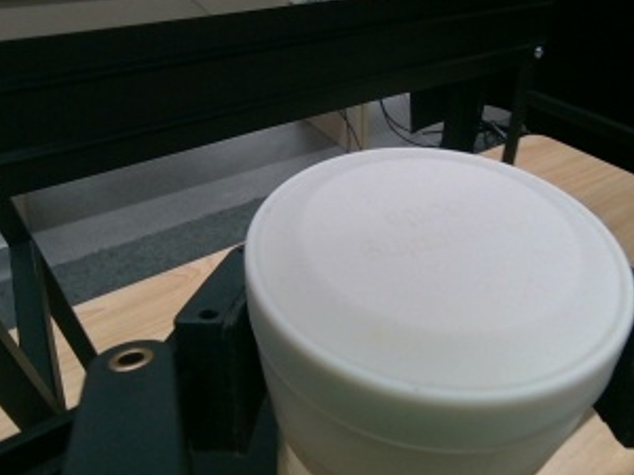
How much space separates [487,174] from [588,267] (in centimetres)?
2.8

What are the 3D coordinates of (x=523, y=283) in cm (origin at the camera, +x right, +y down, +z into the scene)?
(3.0, 0.7, 6.3)

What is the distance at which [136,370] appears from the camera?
6.7 cm

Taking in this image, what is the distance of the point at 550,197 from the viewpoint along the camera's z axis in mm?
80

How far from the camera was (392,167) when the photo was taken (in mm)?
90

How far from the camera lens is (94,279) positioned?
145.2 cm

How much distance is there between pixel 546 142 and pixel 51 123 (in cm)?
59.7

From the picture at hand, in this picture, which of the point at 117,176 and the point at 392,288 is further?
the point at 117,176

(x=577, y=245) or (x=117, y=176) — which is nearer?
(x=577, y=245)

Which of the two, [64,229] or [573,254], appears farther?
[64,229]

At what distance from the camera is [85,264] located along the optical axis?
4.958 feet

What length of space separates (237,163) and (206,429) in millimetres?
2008

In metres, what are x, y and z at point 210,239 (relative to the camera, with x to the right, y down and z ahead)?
(-0.353, 0.007, 1.593)

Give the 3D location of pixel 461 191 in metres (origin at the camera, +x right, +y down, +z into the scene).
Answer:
(0.027, -0.009, 0.083)

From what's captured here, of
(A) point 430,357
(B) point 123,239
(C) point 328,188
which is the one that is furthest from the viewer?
(B) point 123,239

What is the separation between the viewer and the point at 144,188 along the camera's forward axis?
187.7cm

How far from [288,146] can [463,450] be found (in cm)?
215.0

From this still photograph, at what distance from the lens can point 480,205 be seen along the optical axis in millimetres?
79

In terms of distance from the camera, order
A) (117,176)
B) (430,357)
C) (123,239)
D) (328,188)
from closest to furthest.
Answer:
(430,357), (328,188), (123,239), (117,176)

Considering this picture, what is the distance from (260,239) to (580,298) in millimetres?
48

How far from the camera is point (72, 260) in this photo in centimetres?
153.4

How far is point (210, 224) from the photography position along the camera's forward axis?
166.3 cm

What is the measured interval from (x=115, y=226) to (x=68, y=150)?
1586mm
